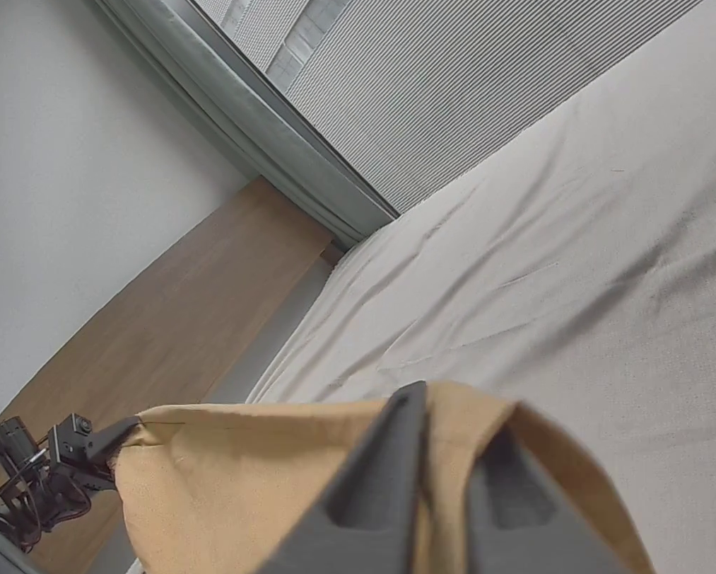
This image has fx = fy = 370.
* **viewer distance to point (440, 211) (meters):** 0.912
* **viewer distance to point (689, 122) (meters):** 0.288
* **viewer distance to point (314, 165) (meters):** 1.282
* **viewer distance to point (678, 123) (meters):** 0.306
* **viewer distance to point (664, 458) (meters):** 0.166
